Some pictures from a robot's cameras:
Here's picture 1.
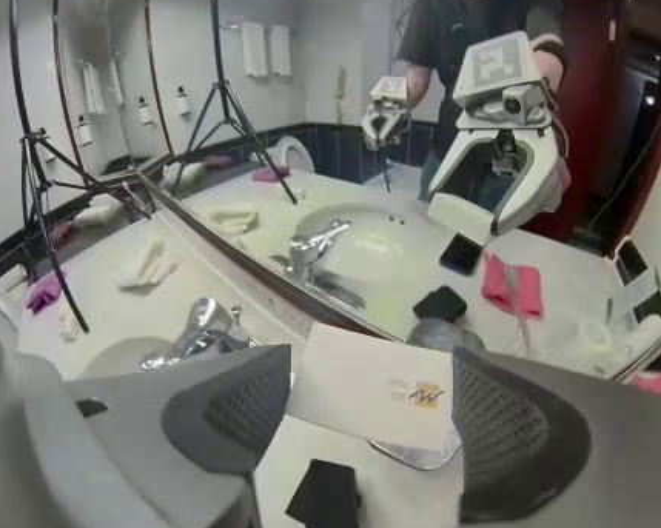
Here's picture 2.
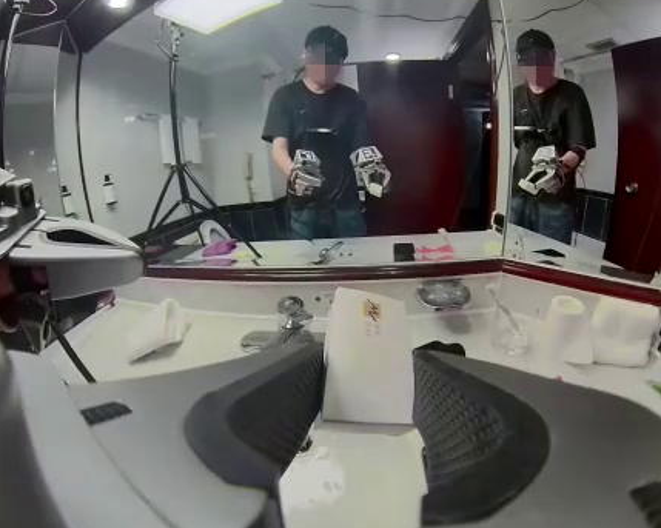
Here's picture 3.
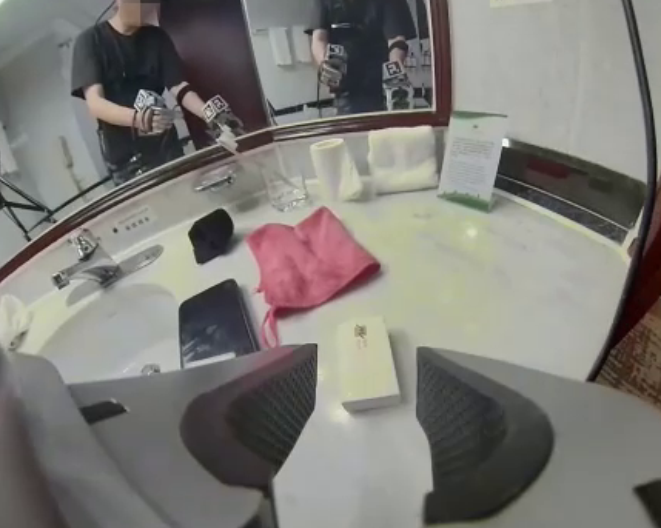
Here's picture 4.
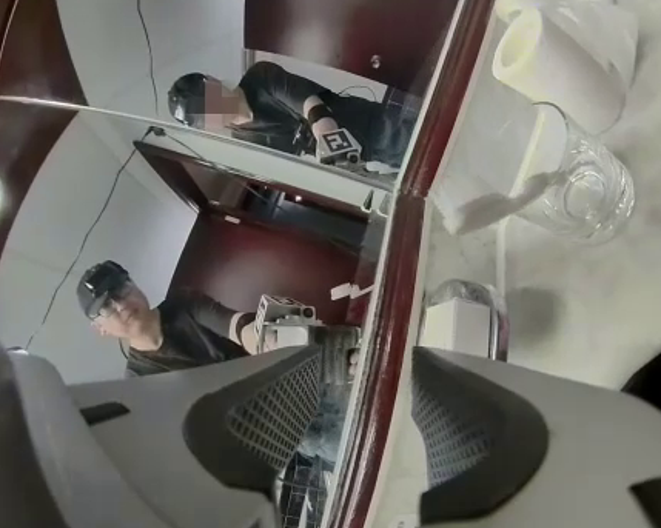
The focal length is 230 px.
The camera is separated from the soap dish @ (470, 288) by 14.1 centimeters.
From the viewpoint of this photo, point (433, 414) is 8.8 centimeters away.
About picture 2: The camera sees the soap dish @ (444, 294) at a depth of 43.2 centimeters.
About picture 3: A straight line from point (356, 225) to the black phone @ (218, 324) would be 23.0 centimeters long.
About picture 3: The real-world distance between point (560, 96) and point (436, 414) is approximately 37.8 centimeters.
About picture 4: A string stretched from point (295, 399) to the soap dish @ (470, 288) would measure 12.5 centimeters.
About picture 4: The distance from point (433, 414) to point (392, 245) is 15.2 centimeters.
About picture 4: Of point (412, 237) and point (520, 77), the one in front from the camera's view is point (520, 77).
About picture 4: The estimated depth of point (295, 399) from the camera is 10.1 centimeters.
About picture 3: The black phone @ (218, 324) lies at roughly 24.8 centimeters from the camera.
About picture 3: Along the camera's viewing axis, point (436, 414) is 8.9 centimeters out.
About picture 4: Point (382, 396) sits 18.3 centimeters from the camera.
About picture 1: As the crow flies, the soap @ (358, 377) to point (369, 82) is 190.4 centimeters.
